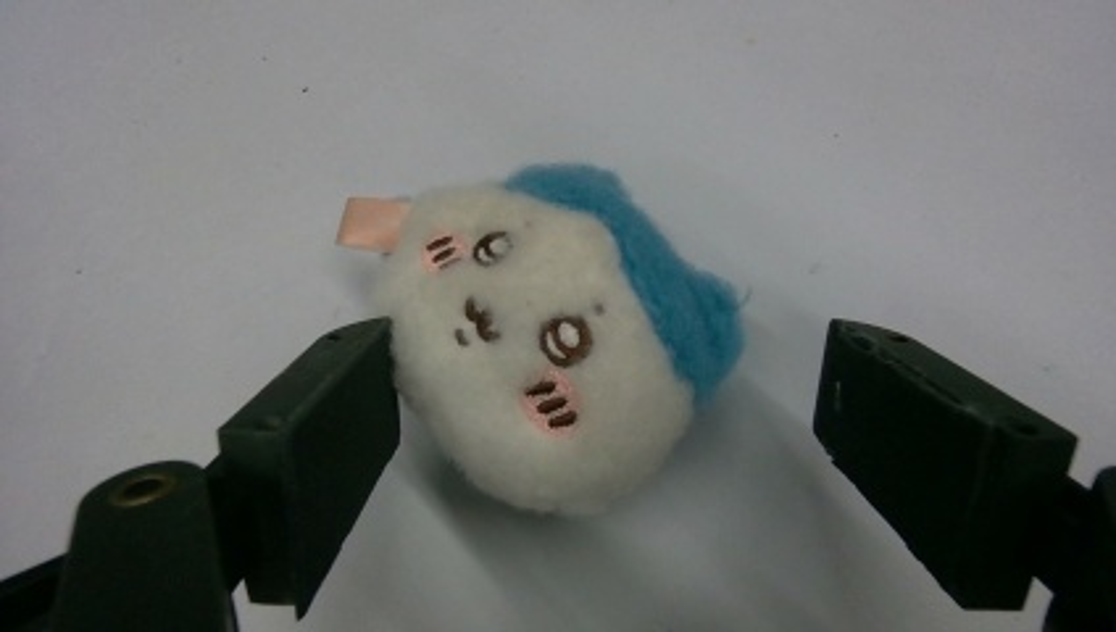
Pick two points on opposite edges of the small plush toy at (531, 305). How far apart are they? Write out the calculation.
Physical span ≈ 4.9 cm
Opposite edges: (425, 417), (630, 202)
Apparent span = √((630 − 425)² + (417 − 202)²) = 297 px
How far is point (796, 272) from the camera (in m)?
0.123
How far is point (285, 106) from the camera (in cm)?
15.4
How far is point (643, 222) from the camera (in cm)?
9.6
